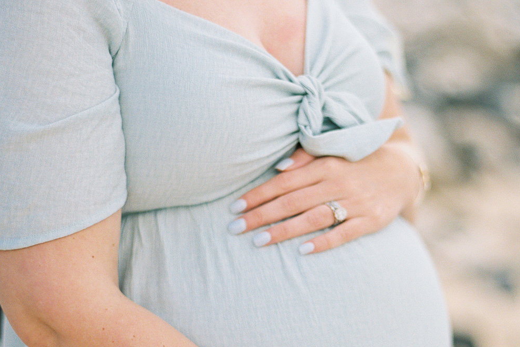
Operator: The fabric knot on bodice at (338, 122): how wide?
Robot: About 70 mm, judging by the image.
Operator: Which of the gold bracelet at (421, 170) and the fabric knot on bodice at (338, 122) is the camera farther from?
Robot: The gold bracelet.
